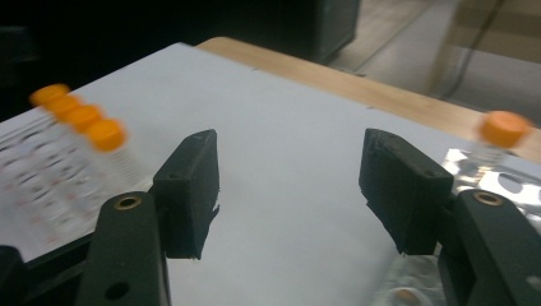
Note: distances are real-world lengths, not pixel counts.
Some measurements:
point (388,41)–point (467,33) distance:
97.3 cm
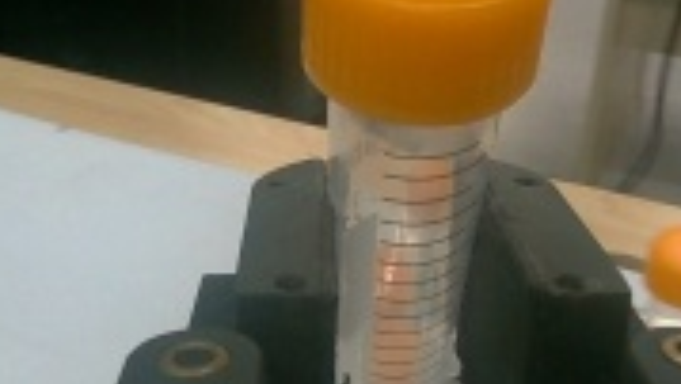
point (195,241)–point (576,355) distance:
36.5 cm
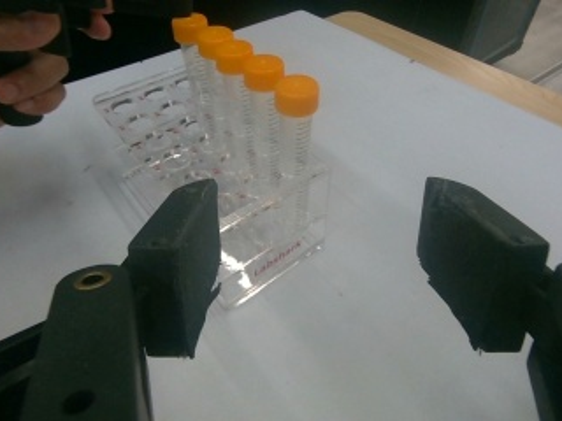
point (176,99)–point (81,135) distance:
14.4 cm
